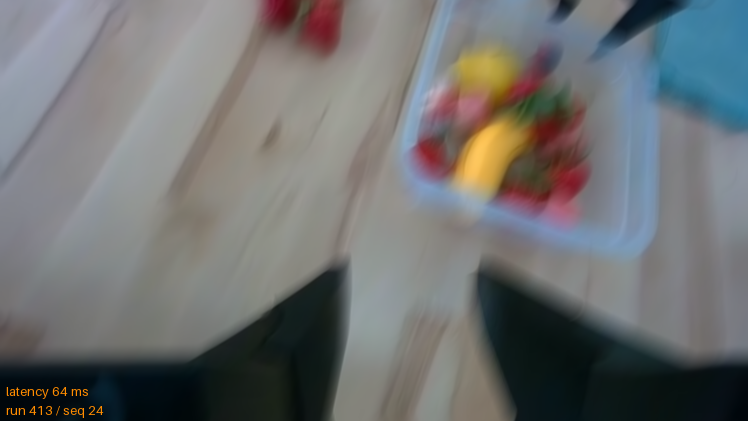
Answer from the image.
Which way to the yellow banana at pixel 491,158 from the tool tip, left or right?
right
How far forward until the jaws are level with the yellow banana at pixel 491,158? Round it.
Approx. 17 cm.
